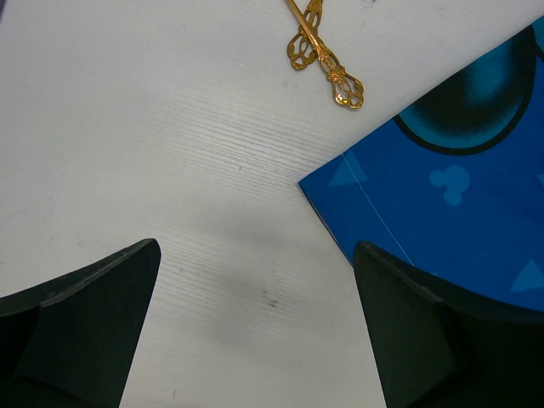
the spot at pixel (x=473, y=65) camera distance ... 28cm
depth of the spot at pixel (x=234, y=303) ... 29cm
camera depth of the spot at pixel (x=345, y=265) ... 29cm
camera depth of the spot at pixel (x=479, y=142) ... 29cm
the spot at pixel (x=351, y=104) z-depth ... 28cm
